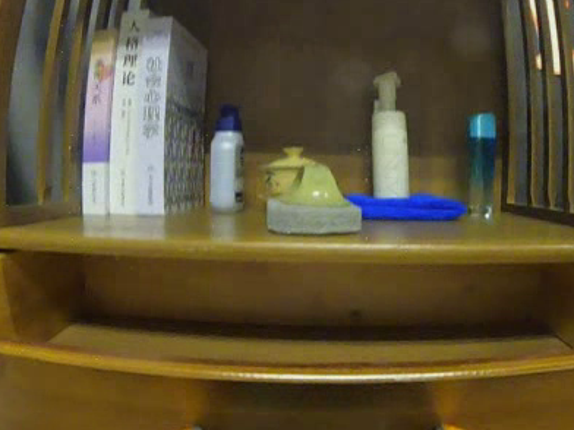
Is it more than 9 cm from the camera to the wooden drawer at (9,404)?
yep
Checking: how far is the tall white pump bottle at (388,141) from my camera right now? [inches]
roughly 22.4 in
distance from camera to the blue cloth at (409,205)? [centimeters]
roughly 48.6 cm
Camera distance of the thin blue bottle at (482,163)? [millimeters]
roughly 552 mm
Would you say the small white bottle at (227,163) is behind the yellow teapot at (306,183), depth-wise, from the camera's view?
yep
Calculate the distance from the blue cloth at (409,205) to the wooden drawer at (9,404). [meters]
roughly 0.424 m
